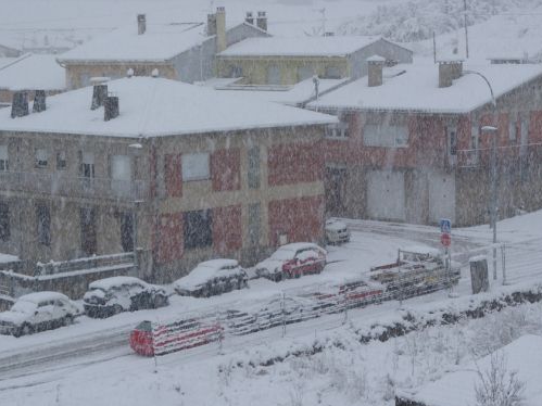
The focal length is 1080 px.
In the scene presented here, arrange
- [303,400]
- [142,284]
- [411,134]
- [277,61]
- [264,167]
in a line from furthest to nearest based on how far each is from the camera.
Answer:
1. [277,61]
2. [411,134]
3. [264,167]
4. [142,284]
5. [303,400]

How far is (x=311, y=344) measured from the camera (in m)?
29.5

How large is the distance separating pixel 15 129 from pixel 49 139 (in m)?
1.79

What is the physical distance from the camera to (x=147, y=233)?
44.0 metres

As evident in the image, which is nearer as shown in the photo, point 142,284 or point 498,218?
point 142,284

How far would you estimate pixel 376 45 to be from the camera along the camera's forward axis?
233 feet

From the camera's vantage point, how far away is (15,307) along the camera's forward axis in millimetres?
37306

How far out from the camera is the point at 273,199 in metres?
48.4

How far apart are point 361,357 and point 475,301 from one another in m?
8.61

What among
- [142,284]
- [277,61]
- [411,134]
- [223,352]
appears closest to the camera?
[223,352]

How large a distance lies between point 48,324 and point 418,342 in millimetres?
13635

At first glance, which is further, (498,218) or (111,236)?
(498,218)

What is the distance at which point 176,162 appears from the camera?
147 ft

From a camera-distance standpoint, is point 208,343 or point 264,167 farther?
point 264,167

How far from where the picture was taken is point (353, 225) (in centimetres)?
5774

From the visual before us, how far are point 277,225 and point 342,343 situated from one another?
18.9 m

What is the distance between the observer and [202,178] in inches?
1804

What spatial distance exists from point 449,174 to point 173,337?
27224mm

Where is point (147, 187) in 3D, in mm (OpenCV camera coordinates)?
(-5043, -641, 43999)

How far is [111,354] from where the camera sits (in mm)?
32923

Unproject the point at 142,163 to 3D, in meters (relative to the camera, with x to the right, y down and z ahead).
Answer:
(-5.26, -1.63, 44.30)

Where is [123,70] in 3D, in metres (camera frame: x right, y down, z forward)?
(-10.02, -9.03, 73.18)

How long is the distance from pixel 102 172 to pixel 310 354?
64.6 ft
